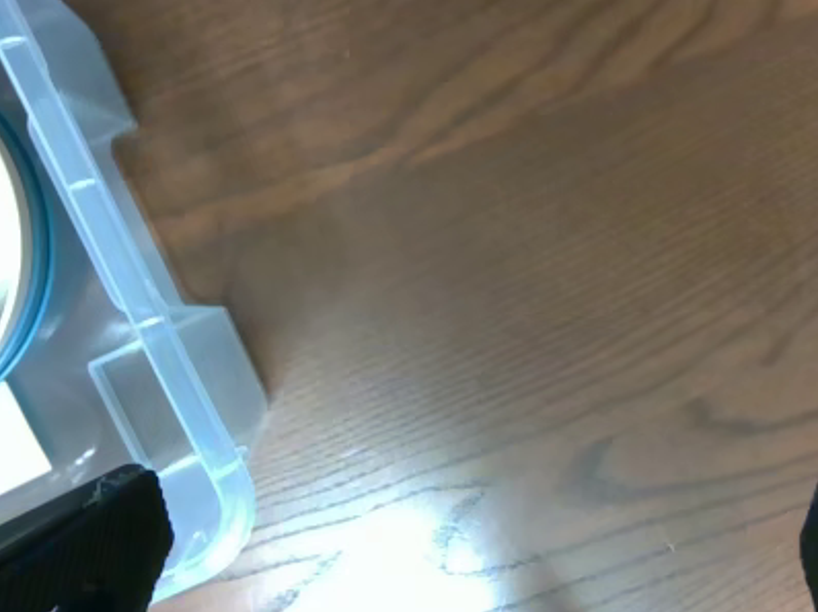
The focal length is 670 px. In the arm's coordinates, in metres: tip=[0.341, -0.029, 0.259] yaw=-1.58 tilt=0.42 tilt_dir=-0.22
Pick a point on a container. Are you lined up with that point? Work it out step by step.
Container: pixel (136, 387)
Where the gripper would land: (431, 343)
Offset right in the picture ≈ -0.153 m
Offset up in the picture ≈ -0.022 m
Picture right, in the arm's axes = (cos(yaw), sin(yaw)) = (cos(-1.58), sin(-1.58)) = (-0.009, -1.000)
Picture up, in the arm's axes = (-sin(yaw), cos(yaw)) = (1.000, -0.009)
Move = offset right × picture right + offset up × picture up = -0.153 × (-0.009, -1.000) + (-0.022) × (1.000, -0.009) = (-0.021, 0.153) m
Goal = tip + move = (0.341, -0.029) + (-0.021, 0.153) = (0.320, 0.124) m
Length of the move = √((-0.021)² + 0.153²) = 0.154 m
Lined up (within 0.02 m)? 0.154 ≥ 0.02, so no
